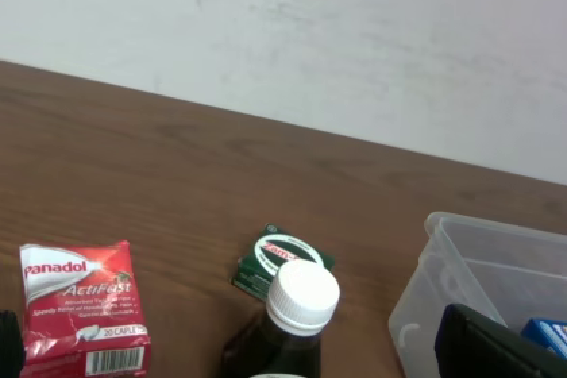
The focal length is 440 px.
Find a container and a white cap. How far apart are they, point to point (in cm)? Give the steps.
Container: at (520, 273), depth ≈ 31.3 cm
White cap: at (304, 288), depth ≈ 19.5 cm
Offset across the image ≈ 18.1 cm
Depth offset = 31.3 - 19.5 = 11.8 cm
Straight-line distance = √(offset across the image² + depth offset²) = √(18.1² + 11.8²) = 21.6 cm
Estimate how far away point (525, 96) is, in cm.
59.8
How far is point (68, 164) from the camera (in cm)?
42.4
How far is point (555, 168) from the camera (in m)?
0.656
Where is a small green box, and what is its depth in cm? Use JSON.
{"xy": [277, 247], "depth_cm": 34.8}
